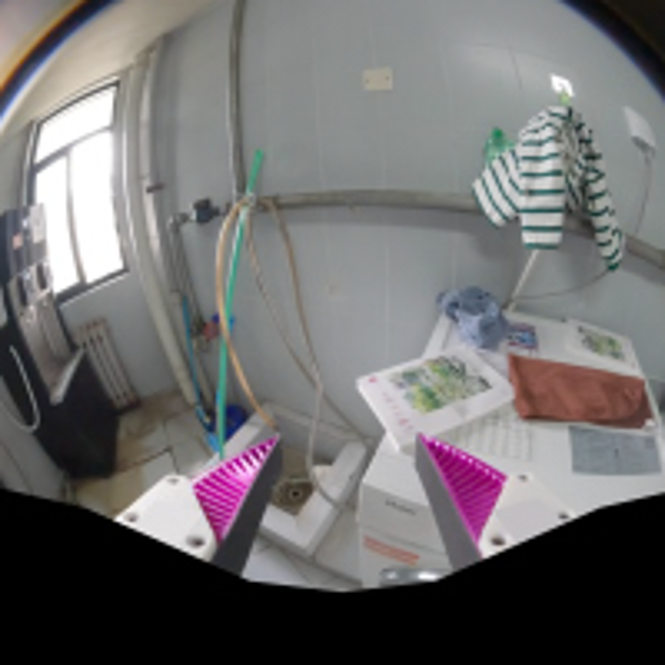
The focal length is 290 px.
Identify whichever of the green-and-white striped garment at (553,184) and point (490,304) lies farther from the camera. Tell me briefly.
Point (490,304) is further away.

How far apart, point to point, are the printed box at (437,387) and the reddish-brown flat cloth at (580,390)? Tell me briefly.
I get 0.28 m.

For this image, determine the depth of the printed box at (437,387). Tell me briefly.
0.44 m or so.

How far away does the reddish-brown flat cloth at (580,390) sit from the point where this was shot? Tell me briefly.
About 0.36 m from the camera.

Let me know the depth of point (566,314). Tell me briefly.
About 0.61 m.

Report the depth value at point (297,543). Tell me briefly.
It's roughly 0.80 m from the lens.

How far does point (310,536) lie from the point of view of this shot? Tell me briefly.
The depth is 0.83 m.

